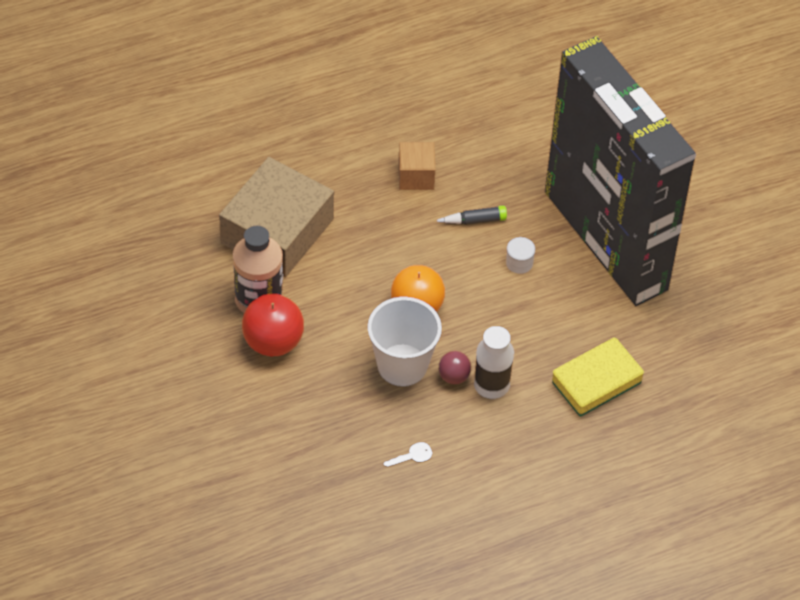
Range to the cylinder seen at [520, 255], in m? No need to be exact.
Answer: 3.1
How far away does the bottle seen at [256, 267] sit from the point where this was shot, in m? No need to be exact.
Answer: 3.0
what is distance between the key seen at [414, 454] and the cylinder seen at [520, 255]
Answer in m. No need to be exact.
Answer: 0.3
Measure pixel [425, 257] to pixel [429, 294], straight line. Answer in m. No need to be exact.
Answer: 0.1
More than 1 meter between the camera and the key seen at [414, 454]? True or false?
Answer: true
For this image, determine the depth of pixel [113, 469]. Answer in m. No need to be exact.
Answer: 2.9
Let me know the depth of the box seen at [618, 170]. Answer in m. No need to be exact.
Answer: 3.0
